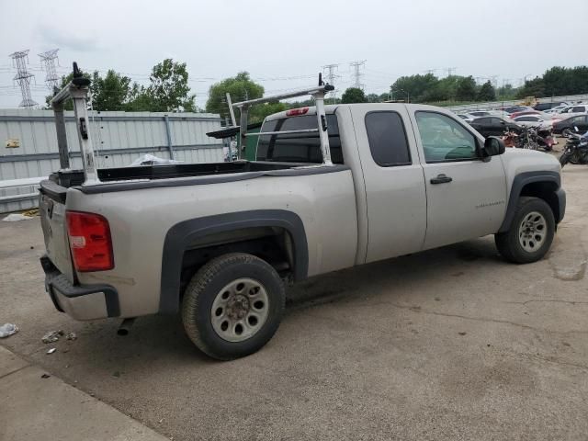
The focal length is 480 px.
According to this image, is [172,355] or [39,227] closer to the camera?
[172,355]

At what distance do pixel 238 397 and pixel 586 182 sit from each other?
39.5 feet

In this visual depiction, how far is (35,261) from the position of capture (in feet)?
22.0

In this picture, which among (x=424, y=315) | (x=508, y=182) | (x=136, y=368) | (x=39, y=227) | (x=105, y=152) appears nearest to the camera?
(x=136, y=368)

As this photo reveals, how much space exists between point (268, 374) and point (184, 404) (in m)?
0.62

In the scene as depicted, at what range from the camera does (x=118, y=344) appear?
397cm

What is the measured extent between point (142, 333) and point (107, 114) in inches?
422

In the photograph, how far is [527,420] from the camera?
273cm

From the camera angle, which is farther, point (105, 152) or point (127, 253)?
point (105, 152)

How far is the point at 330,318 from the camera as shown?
14.2ft

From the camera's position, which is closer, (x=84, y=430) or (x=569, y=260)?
(x=84, y=430)

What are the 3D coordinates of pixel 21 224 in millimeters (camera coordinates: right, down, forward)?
(-5468, 83, 9625)

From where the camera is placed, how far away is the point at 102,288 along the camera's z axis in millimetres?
3049

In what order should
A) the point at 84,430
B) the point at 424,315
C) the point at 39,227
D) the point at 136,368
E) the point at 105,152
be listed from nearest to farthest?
the point at 84,430 → the point at 136,368 → the point at 424,315 → the point at 39,227 → the point at 105,152

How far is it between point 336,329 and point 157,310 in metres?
1.56

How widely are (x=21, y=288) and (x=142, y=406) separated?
3.34m

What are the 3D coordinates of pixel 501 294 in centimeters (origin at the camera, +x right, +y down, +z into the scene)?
(202, 72, 468)

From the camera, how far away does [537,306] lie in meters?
4.35

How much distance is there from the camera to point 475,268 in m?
5.51

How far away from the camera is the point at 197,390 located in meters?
3.20

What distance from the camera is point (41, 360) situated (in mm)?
3760

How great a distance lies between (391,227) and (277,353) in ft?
4.92

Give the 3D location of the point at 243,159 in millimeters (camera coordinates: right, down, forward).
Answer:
(-589, -718, 5637)
